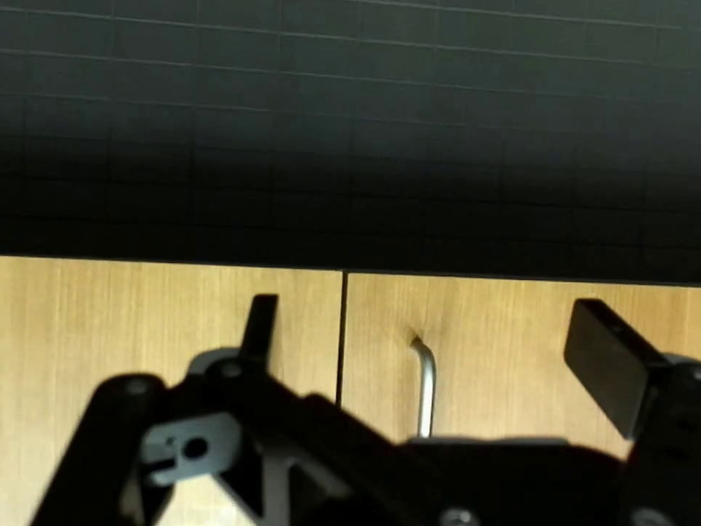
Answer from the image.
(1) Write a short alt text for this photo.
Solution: A black gripper reaches toward a pale wooden cabinet with a silver handle.
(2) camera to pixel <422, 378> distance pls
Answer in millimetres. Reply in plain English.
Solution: Pixel <422, 378> is at a depth of 361 mm.
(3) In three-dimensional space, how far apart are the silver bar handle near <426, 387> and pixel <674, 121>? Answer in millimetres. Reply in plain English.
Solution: As the crow flies, the silver bar handle near <426, 387> to pixel <674, 121> is 646 mm.
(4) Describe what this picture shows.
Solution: A black gripper is in front of pale wood-grain cabinet doors, one with a curved silver handle, below a dark surface marked with a grid of thin lines.
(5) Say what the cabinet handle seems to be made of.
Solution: Silver-coloured metal
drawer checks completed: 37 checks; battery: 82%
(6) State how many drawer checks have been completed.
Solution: 37 checks
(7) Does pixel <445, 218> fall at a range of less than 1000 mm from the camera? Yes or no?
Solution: yes
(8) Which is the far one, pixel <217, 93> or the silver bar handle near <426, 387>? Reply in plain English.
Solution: Of the pair pixel <217, 93> and the silver bar handle near <426, 387>, the one farther out is pixel <217, 93>.
